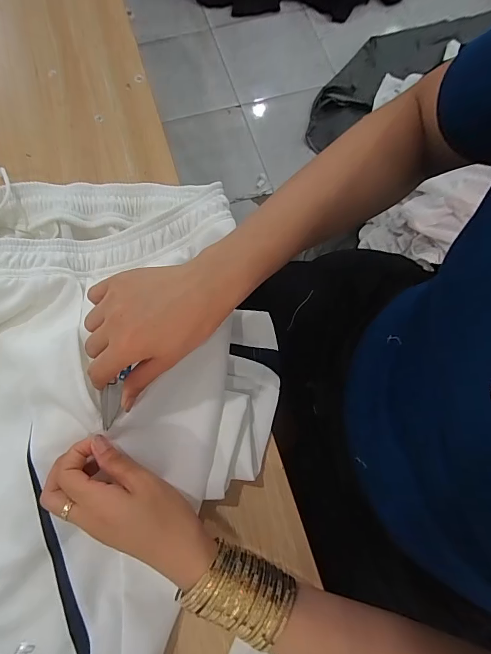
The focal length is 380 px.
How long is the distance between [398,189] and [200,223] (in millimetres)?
171

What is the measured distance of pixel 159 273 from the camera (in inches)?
10.69

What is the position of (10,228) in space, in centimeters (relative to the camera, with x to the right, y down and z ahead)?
(-25.9, -10.6, 36.6)

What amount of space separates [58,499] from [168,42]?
186.9cm

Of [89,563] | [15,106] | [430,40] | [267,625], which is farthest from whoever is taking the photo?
[430,40]

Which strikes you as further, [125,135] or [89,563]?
[125,135]

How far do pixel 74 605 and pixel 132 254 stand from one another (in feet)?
1.046

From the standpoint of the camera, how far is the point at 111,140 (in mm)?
433

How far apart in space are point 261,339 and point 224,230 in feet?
0.379

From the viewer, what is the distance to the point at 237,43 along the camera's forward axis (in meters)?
1.565

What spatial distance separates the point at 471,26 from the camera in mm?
1747

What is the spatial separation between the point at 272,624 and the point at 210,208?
13.77 inches

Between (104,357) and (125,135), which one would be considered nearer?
(104,357)

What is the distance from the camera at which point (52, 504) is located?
0.245 metres

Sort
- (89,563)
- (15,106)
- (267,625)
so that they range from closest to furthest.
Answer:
(267,625)
(89,563)
(15,106)

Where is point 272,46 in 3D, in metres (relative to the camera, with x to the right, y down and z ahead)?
(0.057, -1.075, 1.576)

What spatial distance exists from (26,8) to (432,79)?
1.690 feet

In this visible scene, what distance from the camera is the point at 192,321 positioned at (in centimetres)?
25.9

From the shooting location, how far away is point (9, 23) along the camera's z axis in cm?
46.0

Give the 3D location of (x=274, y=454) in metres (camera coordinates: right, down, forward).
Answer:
(0.019, 0.121, 0.357)

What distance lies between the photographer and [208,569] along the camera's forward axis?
23.8 cm

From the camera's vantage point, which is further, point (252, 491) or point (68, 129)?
point (68, 129)

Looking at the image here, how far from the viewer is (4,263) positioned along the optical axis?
0.309 meters
